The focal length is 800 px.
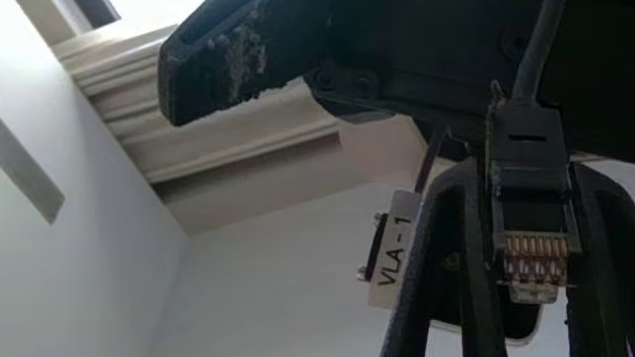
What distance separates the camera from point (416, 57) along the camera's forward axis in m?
0.20

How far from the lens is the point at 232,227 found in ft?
10.29

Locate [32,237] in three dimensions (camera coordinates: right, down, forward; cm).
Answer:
(-78.9, 17.2, 244.6)

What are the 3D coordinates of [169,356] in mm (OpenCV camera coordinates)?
(-463, 580, 2702)

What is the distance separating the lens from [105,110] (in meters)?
2.93

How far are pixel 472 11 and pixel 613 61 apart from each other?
1.39 inches

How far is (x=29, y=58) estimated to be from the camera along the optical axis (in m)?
2.68

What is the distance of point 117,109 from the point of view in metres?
2.92

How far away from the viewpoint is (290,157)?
299.7 cm

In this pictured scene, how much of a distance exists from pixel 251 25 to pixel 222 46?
0.01 meters

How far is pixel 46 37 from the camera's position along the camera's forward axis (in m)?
2.86

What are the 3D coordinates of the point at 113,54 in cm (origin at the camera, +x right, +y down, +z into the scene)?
(-64.8, -40.3, 280.5)

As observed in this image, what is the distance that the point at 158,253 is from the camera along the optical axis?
299.4 centimetres

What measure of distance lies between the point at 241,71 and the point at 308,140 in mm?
2784

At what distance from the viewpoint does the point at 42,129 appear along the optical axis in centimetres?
263.2
